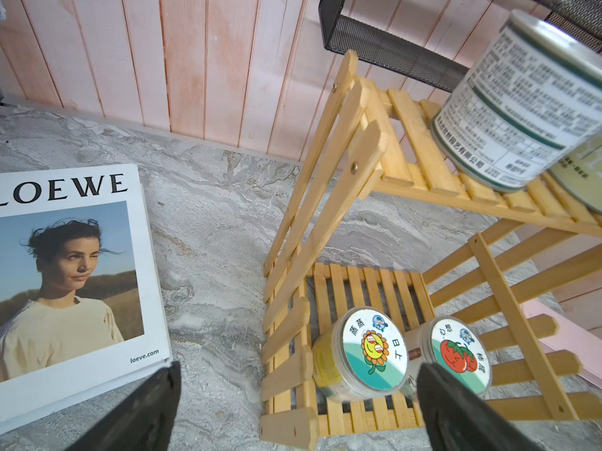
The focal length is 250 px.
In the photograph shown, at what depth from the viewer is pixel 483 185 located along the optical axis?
0.511 feet

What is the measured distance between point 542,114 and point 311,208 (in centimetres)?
14.2

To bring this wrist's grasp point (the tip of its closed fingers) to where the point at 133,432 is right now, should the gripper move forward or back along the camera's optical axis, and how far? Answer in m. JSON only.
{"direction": "back", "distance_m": 0.024}

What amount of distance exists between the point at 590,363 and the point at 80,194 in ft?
2.817

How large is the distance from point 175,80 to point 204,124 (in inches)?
3.34

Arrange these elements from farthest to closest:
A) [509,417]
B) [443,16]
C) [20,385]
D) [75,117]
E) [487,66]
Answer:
[75,117] > [443,16] > [509,417] > [20,385] > [487,66]

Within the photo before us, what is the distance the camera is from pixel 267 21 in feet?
1.313

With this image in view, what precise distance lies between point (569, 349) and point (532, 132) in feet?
1.796

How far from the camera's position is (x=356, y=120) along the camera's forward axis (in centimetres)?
15.2

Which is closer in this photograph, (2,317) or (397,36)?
(2,317)

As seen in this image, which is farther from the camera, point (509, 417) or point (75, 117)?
point (75, 117)

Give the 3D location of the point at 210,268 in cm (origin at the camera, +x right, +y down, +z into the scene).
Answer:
(-13.2, 5.9, 36.4)

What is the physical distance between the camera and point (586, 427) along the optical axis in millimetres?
411

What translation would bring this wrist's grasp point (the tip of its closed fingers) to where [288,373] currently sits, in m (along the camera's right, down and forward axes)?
(-0.010, 0.064, 0.116)

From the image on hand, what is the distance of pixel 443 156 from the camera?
0.175 meters

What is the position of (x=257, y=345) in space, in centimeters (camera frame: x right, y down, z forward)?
(-5.7, 14.7, 32.6)

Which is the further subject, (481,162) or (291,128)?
(291,128)

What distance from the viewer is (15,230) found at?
28.1 cm

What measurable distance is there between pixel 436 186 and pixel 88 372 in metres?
0.324

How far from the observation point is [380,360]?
0.254 metres

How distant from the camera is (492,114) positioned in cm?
13.8

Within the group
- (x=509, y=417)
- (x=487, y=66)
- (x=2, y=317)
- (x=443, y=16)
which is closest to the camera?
(x=487, y=66)

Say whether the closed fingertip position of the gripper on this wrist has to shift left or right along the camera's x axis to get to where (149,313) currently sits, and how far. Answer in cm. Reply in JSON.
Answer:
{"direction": "left", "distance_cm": 16.4}

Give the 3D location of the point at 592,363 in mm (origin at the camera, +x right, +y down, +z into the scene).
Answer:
(523, 232, 453)

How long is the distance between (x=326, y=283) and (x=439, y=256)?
0.923ft

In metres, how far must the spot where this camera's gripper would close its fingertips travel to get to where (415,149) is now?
0.135

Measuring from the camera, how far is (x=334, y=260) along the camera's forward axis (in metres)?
0.436
